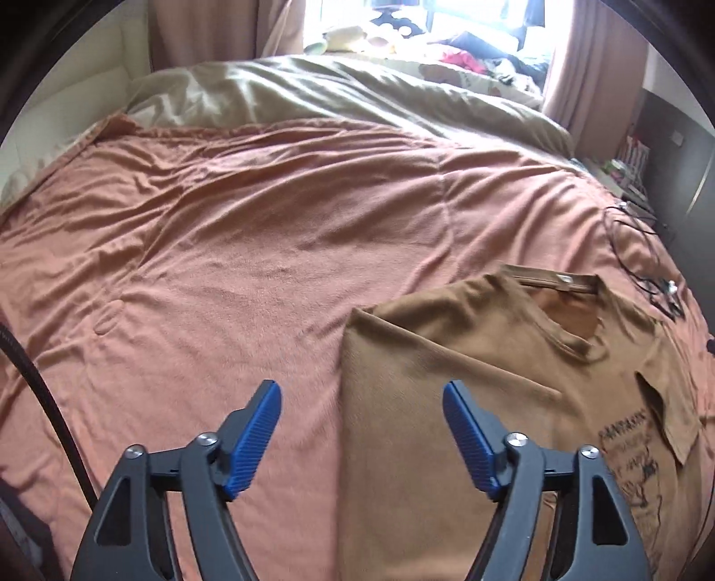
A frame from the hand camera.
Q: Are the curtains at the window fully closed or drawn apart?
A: Drawn apart.
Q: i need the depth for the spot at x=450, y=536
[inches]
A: 4.9 inches.
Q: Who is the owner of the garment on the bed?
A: The photo cannot show this.
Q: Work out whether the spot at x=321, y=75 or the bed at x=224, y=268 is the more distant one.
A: The spot at x=321, y=75.
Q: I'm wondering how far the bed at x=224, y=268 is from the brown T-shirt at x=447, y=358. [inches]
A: 9.2 inches.
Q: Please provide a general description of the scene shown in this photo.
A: A brown garment with dark printing lies on a pinkish cover spread over a bed, with two dark gripper jaws with blue pads in the foreground. Behind the bed, assorted items are piled near a bright window framed by curtains. Dark cables lie along the right side of the bed.
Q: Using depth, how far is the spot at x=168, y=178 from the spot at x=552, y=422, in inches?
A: 23.0 inches.
